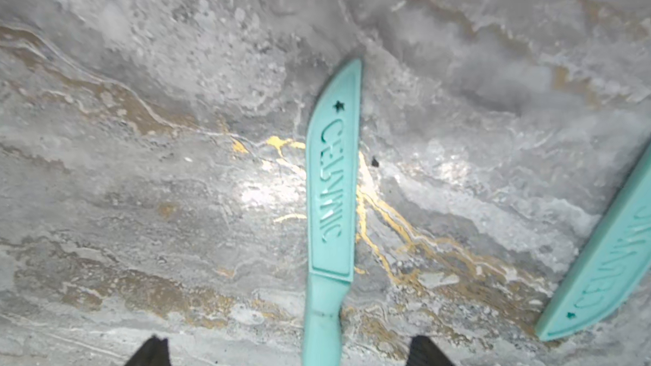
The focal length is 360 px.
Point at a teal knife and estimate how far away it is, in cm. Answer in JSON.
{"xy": [332, 137], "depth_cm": 13.1}
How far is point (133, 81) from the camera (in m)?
0.139
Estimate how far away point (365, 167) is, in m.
0.140
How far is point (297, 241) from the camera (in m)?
0.160
